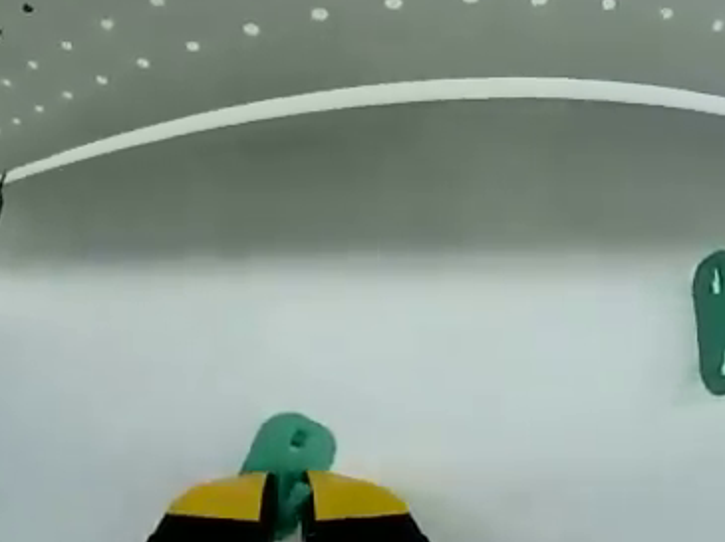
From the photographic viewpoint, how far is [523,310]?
12.7 centimetres

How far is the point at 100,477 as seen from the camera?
134 mm

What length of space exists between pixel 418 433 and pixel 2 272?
0.256 meters

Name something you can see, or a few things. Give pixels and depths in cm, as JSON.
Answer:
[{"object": "white bench", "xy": [481, 384], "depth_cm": 12.2}]

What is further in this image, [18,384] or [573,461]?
[18,384]

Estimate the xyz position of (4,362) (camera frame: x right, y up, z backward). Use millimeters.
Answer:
(-197, -52, -168)

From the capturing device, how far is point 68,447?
0.142 metres

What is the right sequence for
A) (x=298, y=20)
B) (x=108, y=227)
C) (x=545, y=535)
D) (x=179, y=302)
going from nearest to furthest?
(x=545, y=535)
(x=298, y=20)
(x=179, y=302)
(x=108, y=227)

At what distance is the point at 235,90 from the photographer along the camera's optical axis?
162mm

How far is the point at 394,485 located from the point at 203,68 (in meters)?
0.168

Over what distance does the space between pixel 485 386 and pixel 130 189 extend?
181 mm

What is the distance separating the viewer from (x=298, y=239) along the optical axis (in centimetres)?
15.2

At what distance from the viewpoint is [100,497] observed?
13.1 centimetres

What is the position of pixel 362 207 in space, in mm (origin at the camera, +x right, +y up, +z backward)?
(0, 23, -151)

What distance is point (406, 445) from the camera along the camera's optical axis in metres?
0.120

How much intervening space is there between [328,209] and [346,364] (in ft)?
0.188

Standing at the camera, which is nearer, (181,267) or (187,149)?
(181,267)

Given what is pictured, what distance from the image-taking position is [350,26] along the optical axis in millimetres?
130
